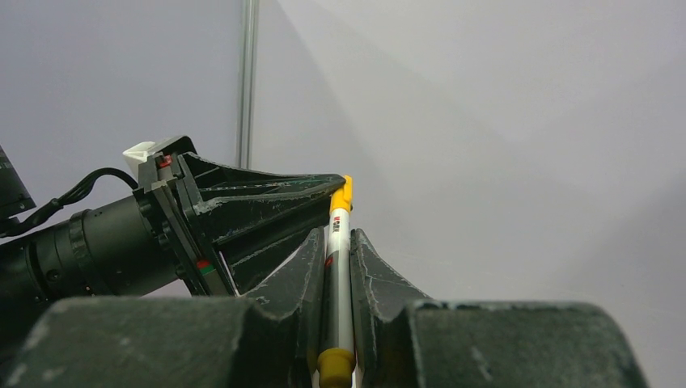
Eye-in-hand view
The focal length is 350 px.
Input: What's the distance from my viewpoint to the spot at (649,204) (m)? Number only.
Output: 0.596
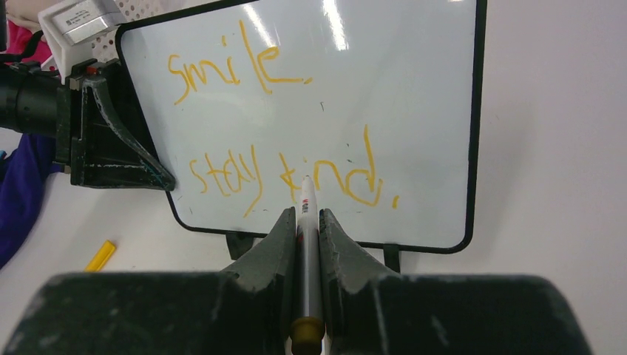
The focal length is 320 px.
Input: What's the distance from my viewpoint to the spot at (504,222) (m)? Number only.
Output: 0.302
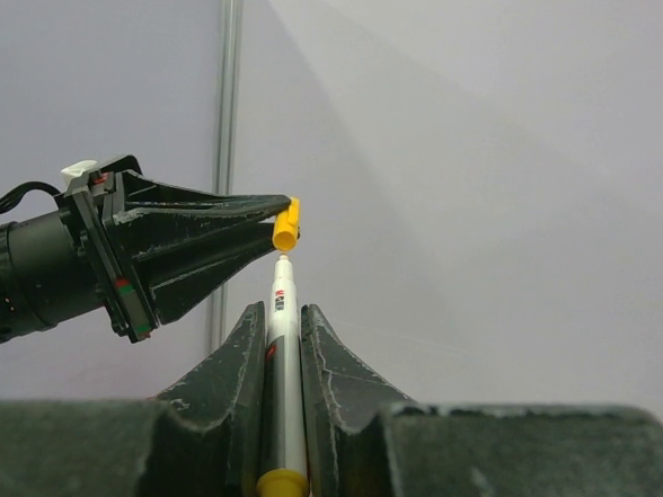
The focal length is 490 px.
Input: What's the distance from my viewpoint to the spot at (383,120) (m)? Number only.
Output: 0.815
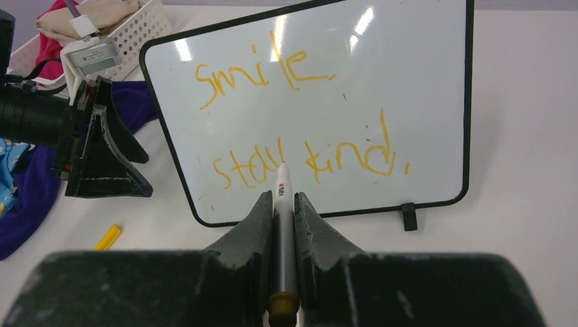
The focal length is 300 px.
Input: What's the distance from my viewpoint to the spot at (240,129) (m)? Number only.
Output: 0.314
